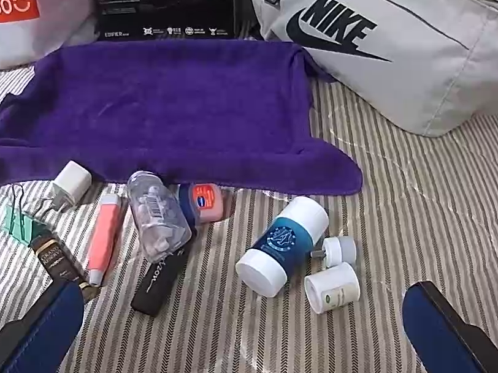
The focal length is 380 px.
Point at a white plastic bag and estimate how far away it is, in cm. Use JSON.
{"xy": [26, 4], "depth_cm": 41.4}
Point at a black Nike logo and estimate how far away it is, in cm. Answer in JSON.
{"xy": [329, 16], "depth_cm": 38.8}
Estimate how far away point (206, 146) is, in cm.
37.0
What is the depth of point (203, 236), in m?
0.305
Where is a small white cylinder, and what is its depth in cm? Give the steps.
Location: (329, 289)
Edge pixels: (307, 297), (357, 279)
Span in the image = sqrt((357 - 307)**2 + (297 - 279)**2) = 53 px
Actual span ~ 3.6 cm
Depth = focal length * actual span / span in the image = 380 * 3.6 / 53 = 25.8 cm
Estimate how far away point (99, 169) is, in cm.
33.0
